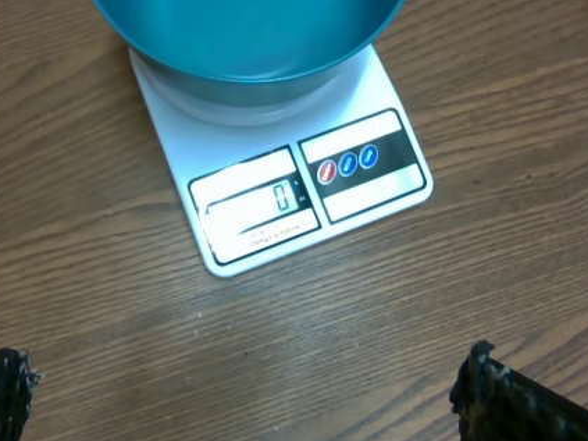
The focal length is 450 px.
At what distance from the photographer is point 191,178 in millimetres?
270

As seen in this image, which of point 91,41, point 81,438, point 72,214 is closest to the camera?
point 81,438

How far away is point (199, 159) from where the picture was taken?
0.272m

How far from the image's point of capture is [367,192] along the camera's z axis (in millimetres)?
286

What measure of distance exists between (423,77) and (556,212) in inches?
4.97

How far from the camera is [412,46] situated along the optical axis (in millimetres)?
331

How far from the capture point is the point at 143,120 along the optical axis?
0.297 m

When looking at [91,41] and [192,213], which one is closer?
[192,213]

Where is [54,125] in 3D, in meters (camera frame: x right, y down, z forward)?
(-0.161, -0.064, 0.289)

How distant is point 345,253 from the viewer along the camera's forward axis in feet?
0.959

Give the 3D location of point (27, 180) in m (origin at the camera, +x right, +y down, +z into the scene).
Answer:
(-0.175, -0.026, 0.279)

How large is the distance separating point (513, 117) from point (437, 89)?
2.19 inches

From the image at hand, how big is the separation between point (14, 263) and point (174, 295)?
4.07 inches

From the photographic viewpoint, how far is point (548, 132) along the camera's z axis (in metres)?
0.327

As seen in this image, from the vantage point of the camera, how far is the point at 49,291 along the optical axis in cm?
26.6

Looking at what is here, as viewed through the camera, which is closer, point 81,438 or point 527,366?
point 81,438

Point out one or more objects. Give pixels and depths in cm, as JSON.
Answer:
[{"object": "blue bowl", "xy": [248, 21], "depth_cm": 28.0}, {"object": "white scale", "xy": [282, 188], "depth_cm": 27.7}]

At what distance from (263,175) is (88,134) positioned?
4.88 inches
